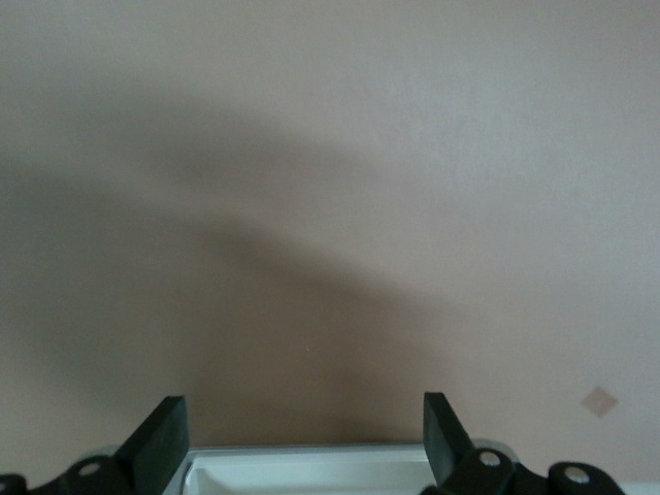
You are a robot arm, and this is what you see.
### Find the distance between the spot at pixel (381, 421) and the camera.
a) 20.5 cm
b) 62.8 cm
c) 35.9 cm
c

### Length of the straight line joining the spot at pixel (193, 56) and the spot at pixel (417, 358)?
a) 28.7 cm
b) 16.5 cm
a

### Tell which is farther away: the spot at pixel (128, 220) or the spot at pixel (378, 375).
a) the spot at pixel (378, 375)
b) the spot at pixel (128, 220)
a

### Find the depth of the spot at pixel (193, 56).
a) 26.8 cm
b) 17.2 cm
a

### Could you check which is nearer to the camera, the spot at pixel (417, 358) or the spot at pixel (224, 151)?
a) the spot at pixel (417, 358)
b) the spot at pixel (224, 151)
b

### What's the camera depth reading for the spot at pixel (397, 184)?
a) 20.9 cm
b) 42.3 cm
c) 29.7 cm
c

